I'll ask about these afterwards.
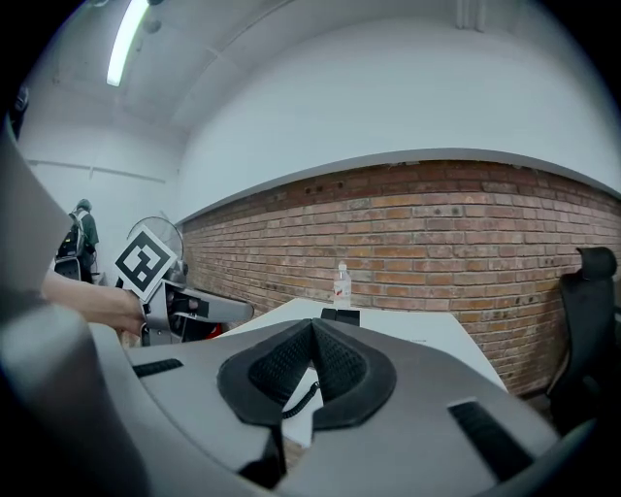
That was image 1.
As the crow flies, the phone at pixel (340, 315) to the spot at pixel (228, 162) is 1287 millimeters.
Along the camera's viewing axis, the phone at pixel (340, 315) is 417 millimeters out.
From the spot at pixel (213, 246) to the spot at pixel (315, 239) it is 1169 millimeters.
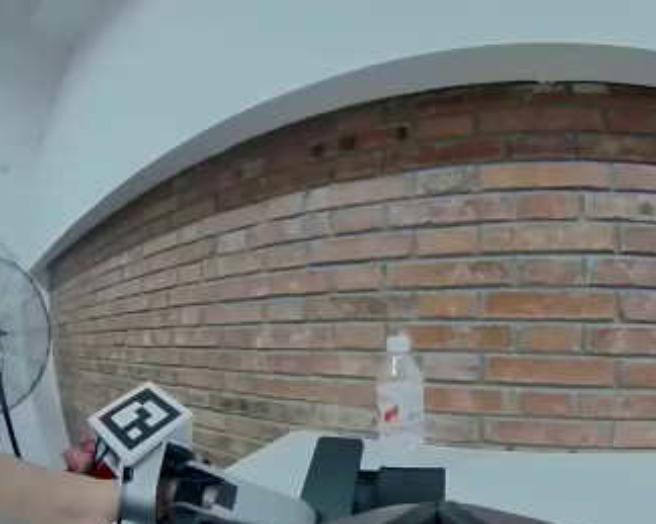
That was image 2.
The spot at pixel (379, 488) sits 241 millimeters from the camera.
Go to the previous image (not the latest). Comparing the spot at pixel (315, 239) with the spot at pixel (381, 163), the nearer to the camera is the spot at pixel (381, 163).
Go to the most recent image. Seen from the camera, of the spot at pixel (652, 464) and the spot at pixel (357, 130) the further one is the spot at pixel (357, 130).
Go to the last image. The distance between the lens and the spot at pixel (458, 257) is 524 millimeters.
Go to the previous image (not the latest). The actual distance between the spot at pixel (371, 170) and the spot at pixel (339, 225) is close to 326 millimeters.
